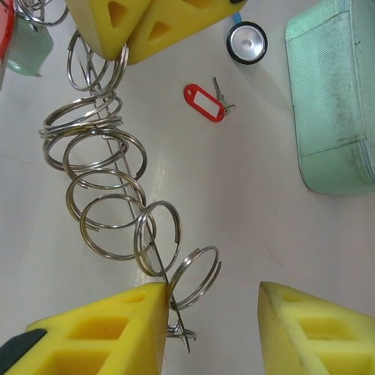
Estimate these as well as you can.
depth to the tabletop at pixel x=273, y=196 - 0.35 metres
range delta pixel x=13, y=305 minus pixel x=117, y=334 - 0.11 metres
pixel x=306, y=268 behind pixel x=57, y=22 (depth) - 0.16 metres
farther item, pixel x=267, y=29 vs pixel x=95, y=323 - Pixel x=267, y=29
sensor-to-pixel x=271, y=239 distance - 0.34 metres
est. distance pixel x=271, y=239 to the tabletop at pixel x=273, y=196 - 0.05 metres
